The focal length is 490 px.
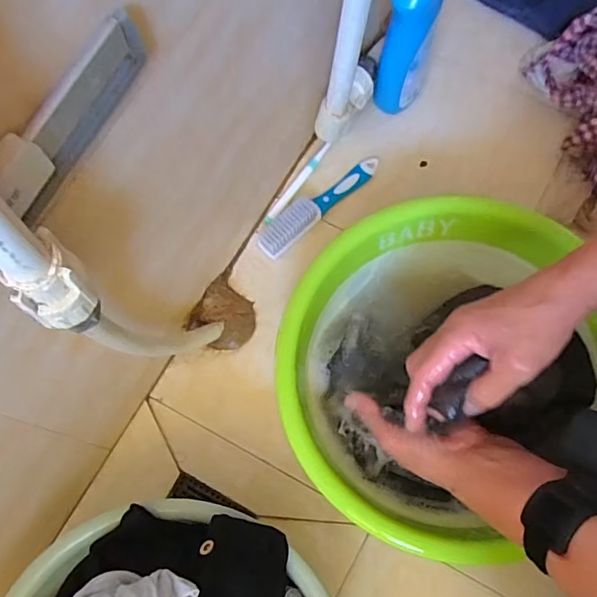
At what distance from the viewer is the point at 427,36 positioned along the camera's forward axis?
2.102 ft

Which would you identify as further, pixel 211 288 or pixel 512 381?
pixel 211 288

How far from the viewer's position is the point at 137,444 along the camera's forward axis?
1.790ft

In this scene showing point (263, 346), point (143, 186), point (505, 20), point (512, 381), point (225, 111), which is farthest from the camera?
point (505, 20)

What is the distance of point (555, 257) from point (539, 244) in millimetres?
22

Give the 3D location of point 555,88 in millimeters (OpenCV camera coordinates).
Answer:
(317, -246, 670)

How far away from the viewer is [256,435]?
550mm

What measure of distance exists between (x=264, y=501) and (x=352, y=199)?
393 millimetres

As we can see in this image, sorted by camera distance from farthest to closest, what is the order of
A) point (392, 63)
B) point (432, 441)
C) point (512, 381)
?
point (392, 63) > point (432, 441) > point (512, 381)

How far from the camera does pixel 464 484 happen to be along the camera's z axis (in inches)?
13.95

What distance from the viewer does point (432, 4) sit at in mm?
614

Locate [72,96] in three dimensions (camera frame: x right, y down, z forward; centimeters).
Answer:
(-12.5, -10.6, 30.7)

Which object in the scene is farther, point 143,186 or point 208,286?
point 208,286

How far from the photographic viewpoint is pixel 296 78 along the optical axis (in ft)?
2.010

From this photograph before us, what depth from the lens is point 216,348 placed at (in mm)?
589

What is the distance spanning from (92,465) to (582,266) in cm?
50.1

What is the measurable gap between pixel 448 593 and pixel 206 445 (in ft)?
1.028

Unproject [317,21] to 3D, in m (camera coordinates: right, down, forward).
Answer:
(0.022, -0.279, 0.596)

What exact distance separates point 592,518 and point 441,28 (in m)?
0.686

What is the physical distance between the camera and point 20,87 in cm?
29.3

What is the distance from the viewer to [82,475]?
20.29 inches

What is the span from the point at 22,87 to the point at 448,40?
0.614 meters
